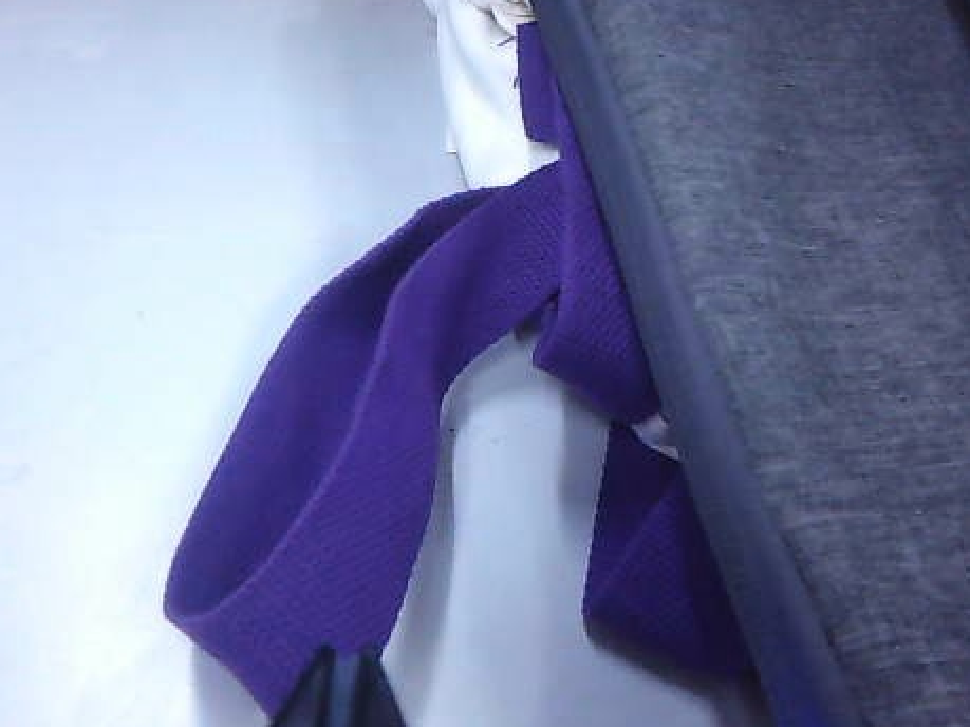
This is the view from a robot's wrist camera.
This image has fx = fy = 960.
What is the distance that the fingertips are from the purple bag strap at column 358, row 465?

~11.3 cm

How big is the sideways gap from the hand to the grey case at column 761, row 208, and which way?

Right 7.7 cm

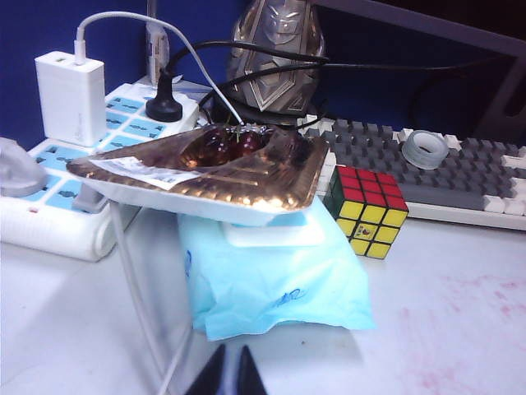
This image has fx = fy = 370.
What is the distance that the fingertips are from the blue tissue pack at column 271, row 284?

~13.4 cm

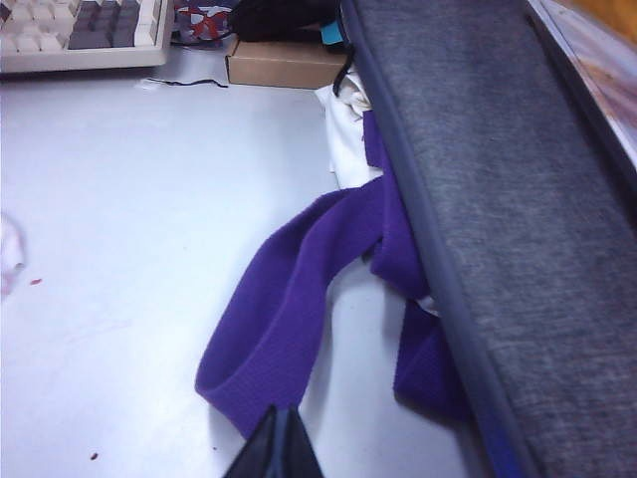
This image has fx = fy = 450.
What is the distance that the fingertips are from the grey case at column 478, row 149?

~18.1 cm

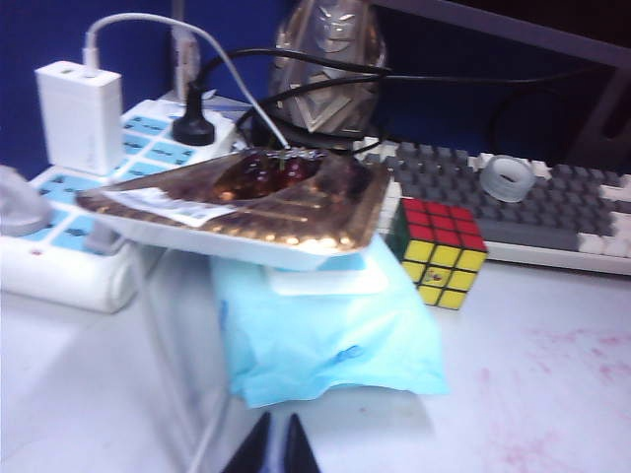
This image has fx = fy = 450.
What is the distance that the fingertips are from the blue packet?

~13.4 cm

